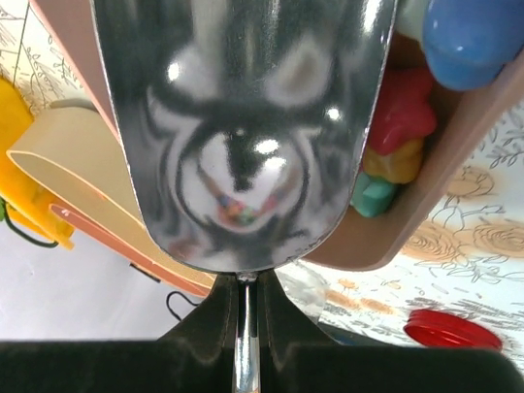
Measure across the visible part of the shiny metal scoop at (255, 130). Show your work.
Physical span ≈ 5.6 cm
Endpoints: (119, 130), (367, 130)
Span in the image = 367 − 119 = 248 px
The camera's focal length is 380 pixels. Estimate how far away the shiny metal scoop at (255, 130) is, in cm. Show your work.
Depth = focal length × physical span / span in the image = 380 × 5.6 / 248 = 8.6 cm
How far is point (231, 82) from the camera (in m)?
0.078
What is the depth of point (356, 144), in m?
0.090
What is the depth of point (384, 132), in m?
0.101
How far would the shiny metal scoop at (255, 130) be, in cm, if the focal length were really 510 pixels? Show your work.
Depth = focal length × physical span / span in the image = 510 × 5.6 / 248 = 11.5 cm
